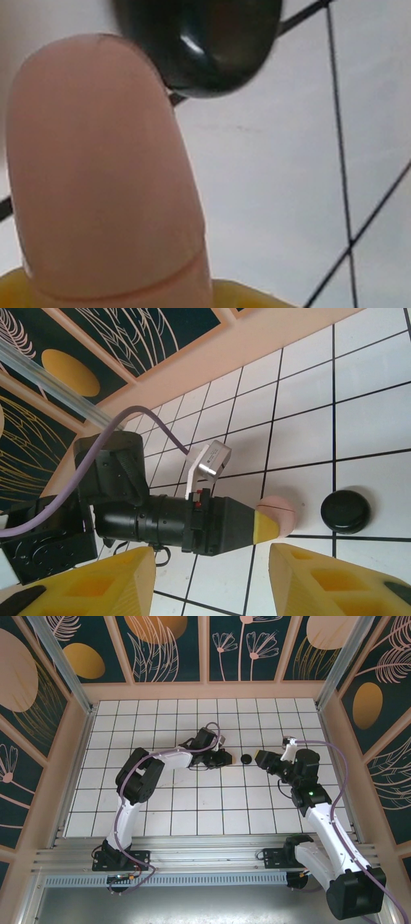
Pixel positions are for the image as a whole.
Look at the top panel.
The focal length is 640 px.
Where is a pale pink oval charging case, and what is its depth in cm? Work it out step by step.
Location: (104, 208)
Edges: (22, 251), (202, 211)
Apparent size = sqrt((202 - 22)^2 + (251 - 211)^2) = 184 px
Actual size: about 2.0 cm
Depth = focal length * actual size / apparent size = 640 * 2.0 / 184 = 7.0 cm
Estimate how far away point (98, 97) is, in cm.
7.0
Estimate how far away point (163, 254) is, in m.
0.064
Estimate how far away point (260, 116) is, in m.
0.190
